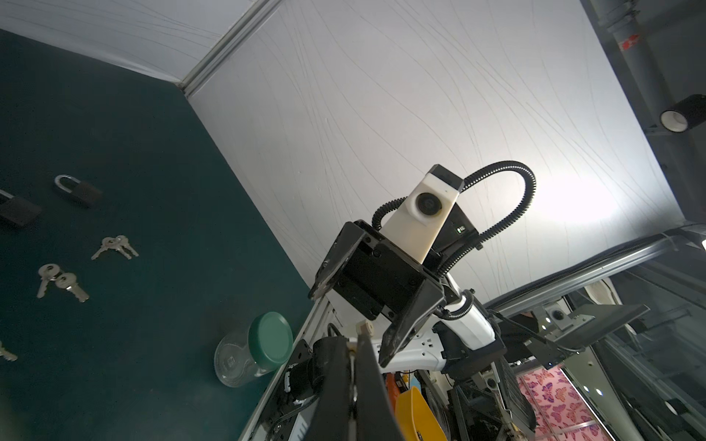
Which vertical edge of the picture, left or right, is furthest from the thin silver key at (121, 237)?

right

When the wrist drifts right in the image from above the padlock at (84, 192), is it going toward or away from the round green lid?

toward

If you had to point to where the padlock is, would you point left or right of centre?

left

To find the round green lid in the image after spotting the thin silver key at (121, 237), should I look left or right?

right

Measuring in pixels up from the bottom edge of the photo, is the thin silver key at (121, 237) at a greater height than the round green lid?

yes

